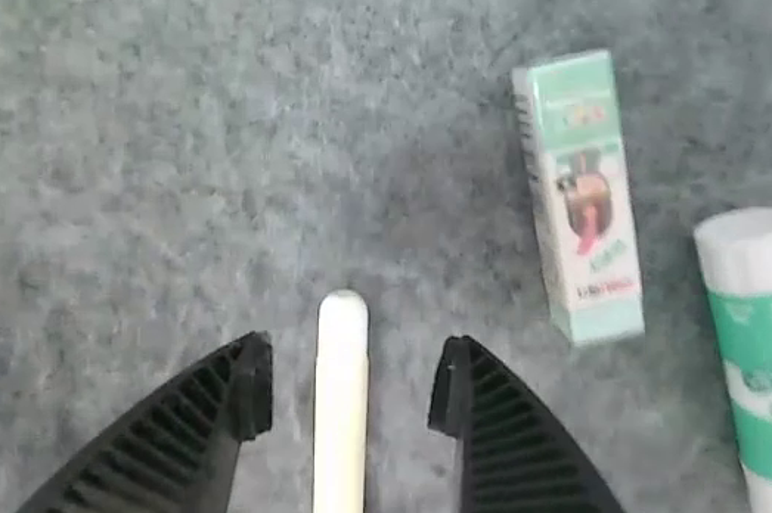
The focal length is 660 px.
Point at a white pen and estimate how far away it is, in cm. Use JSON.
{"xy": [343, 441], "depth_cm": 16.0}
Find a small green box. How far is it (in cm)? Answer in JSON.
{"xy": [580, 196], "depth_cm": 13.8}
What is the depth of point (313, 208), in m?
0.153
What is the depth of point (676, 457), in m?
0.168
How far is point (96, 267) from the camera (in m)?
0.154
